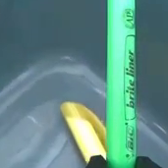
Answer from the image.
Input: I want to know how far the surface at x=96, y=85 is from the green marker at x=122, y=71.
[1] 0.018 m
[2] 0.048 m
[3] 0.079 m
[4] 0.029 m
Output: 3
Input: What's the camera's distance to the yellow marker at x=84, y=130?
[1] 0.078 m
[2] 0.161 m
Output: 2
Input: Which lies at the greater depth: the surface at x=7, y=123 or the green marker at x=122, y=71?
[1] the green marker at x=122, y=71
[2] the surface at x=7, y=123
Output: 2
Input: How far back from the lens is the surface at x=25, y=124?
[1] 0.353 m
[2] 1.517 m
[3] 0.732 m
[4] 0.170 m
Output: 4
Input: which is deeper the surface at x=31, y=29 or the surface at x=96, y=85
[1] the surface at x=96, y=85
[2] the surface at x=31, y=29
Output: 1
Input: Can you tell how far the surface at x=1, y=49 is from the camera?
[1] 0.296 m
[2] 0.152 m
Output: 2
